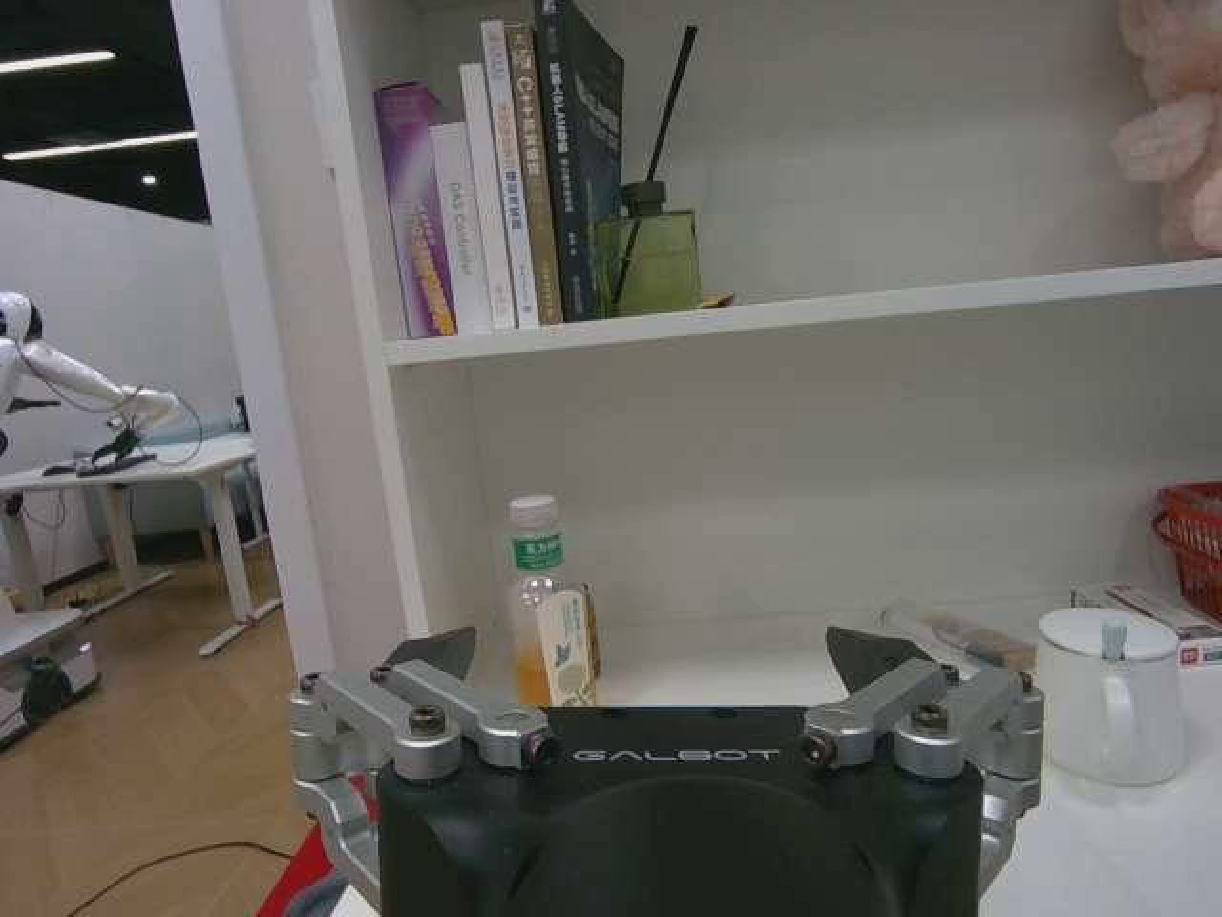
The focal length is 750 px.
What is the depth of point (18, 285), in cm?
377.1
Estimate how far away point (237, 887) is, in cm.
163.7
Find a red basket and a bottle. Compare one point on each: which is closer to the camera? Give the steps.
Red basket: at (1190, 520), depth ≈ 72.3 cm
Bottle: at (548, 619), depth ≈ 62.6 cm
Compare the depths: 62.6 < 72.3
Answer: bottle
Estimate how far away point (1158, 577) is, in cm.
81.8
